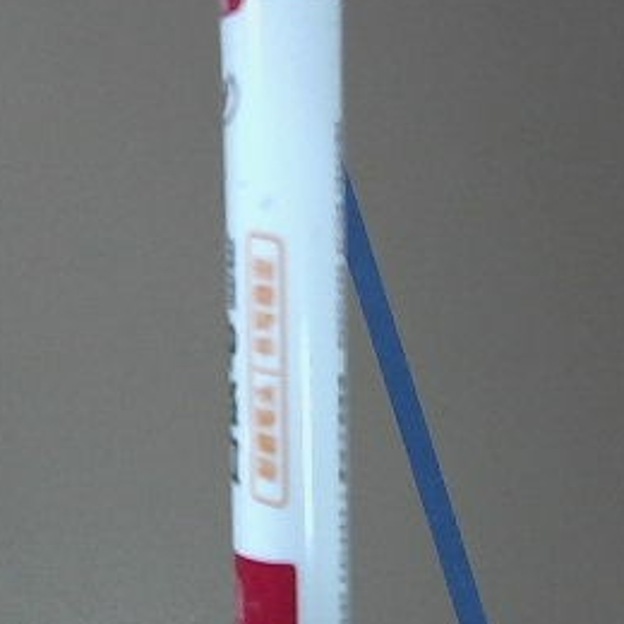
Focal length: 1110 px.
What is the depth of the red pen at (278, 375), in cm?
13.0
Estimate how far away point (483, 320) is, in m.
0.40
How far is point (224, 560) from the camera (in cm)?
43.4
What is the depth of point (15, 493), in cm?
45.5
